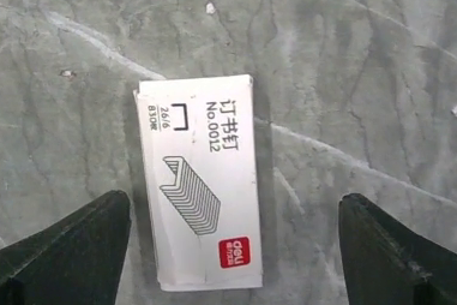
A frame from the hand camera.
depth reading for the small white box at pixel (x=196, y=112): 5.2 inches.
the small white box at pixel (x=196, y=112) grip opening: 1.1 inches.
